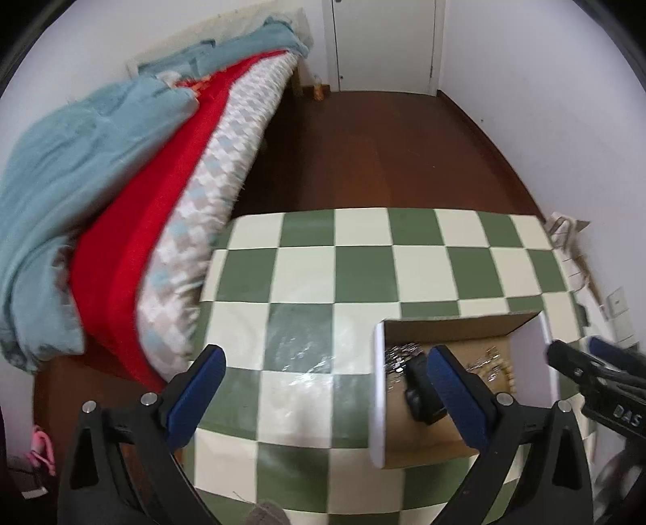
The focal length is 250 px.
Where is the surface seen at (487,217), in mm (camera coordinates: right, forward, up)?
(252, 316, 88)

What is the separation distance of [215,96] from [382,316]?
80.6cm

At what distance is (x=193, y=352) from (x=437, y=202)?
978 millimetres

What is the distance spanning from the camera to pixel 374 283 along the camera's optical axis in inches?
10.93

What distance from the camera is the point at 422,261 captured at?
0.286 meters

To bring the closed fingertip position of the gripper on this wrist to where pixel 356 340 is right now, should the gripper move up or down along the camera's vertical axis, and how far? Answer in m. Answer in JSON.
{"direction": "down", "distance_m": 0.033}

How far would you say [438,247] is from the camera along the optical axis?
294 millimetres

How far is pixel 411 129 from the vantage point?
1224 mm

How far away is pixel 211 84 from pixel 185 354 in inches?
42.08

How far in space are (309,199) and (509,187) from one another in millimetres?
1023

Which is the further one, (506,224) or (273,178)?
(273,178)

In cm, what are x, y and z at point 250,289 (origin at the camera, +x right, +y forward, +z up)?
(-8.9, 28.6, -1.8)

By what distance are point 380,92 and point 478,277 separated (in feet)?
6.568

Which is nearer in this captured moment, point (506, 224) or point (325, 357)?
point (325, 357)

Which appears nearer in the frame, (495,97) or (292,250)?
(292,250)

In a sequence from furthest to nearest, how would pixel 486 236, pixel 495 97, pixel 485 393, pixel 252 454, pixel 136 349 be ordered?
1. pixel 495 97
2. pixel 486 236
3. pixel 136 349
4. pixel 252 454
5. pixel 485 393

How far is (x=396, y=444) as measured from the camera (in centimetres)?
18.9

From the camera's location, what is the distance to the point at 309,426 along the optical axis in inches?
8.08

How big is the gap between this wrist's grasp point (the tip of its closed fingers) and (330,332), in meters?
0.125

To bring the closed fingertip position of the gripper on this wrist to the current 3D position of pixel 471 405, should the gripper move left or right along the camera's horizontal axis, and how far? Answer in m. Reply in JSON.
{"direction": "right", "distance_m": 0.052}

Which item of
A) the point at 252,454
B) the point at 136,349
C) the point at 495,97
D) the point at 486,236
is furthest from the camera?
the point at 495,97

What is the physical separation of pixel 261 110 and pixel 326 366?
723 millimetres

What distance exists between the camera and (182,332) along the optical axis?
0.274m

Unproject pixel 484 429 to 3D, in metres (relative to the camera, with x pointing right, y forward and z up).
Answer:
(0.052, 0.056, -0.051)

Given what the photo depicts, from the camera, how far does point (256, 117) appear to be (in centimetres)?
57.5

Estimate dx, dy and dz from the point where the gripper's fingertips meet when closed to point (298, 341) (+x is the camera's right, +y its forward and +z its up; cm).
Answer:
(-2.7, 12.0, -3.6)

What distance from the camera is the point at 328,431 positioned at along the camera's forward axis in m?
0.202
